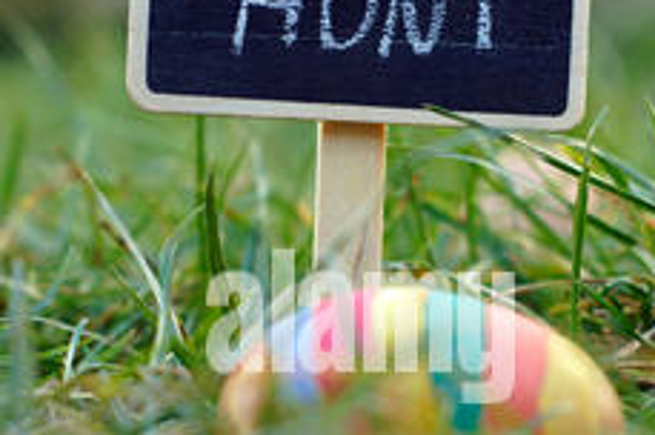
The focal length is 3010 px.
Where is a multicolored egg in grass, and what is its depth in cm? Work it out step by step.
Position in the image: (433, 367)
Edges: (253, 350), (613, 390)
Span in the image = √((613 − 253)² + (390 − 350)²) = 362 px
Real span ≈ 5.1 cm
Depth = focal length × real span / span in the image = 3010 × 5.1 / 362 = 42.4 cm
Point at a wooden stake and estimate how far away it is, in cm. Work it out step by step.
Position in the image: (350, 198)
Edges: (353, 124), (353, 281)
Span in the image = 281 − 124 = 157 px
Real span ≈ 2.6 cm
Depth = focal length × real span / span in the image = 3010 × 2.6 / 157 = 49.8 cm
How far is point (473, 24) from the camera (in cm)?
49.4
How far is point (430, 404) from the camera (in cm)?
41.7
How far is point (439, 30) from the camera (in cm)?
49.4
